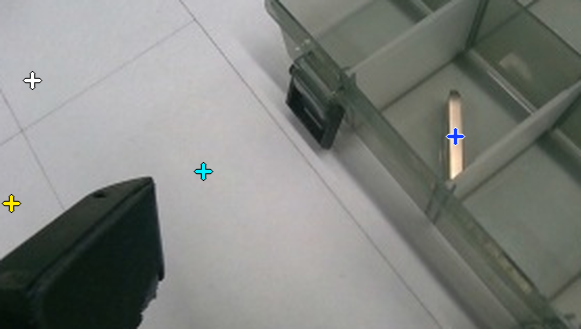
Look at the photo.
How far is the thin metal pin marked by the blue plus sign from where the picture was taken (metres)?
0.170
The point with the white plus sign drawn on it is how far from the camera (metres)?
0.221
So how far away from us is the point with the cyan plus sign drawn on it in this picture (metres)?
0.190
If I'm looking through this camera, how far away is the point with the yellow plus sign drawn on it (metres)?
0.199
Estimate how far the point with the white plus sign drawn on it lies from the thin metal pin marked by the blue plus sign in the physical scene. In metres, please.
0.191
